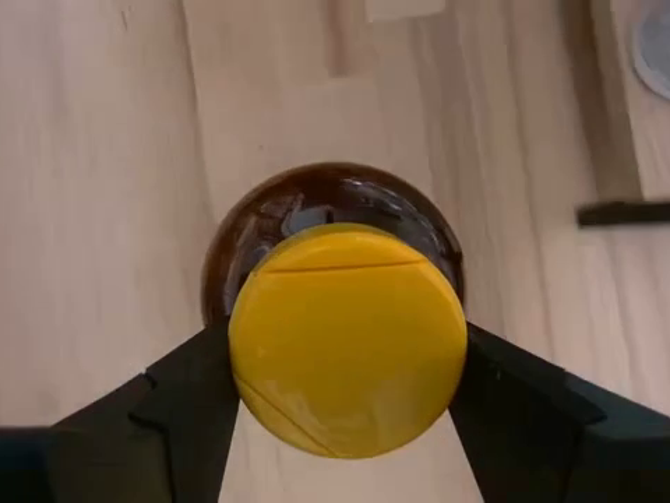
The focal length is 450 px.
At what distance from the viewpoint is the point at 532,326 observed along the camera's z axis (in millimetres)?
239

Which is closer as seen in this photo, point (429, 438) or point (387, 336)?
point (387, 336)

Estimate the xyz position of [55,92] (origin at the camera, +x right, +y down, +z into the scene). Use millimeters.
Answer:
(-143, -81, 221)

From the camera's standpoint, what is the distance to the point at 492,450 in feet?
0.273

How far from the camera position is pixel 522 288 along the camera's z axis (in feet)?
0.784

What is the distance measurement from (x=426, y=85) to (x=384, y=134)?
0.034 metres

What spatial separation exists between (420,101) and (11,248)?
0.728ft

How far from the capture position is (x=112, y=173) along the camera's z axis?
0.222m

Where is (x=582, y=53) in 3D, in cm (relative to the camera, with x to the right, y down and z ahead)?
(12.8, -10.3, 24.4)

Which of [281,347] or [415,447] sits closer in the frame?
[281,347]

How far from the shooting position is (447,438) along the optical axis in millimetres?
234

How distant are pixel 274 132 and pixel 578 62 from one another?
0.162 m

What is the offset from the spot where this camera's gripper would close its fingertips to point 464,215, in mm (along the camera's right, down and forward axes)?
(63, -37, 128)

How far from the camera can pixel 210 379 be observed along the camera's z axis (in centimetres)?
7.5

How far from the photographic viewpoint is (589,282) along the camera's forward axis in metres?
0.242

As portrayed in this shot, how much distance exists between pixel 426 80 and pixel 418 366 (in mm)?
190

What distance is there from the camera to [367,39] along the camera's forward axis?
0.235 metres

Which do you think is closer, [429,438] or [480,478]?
[480,478]

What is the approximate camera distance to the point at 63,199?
0.722 ft

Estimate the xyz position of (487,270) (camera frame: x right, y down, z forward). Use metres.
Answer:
(0.078, 0.010, 0.237)

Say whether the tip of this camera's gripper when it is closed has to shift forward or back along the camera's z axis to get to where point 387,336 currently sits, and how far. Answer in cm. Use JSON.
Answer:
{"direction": "back", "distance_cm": 2.6}

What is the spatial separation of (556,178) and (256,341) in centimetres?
21.1

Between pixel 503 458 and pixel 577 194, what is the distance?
199mm

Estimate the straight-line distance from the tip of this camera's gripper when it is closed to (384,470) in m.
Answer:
0.153

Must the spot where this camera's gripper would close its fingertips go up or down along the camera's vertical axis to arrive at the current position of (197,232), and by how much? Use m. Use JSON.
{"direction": "up", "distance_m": 0.029}
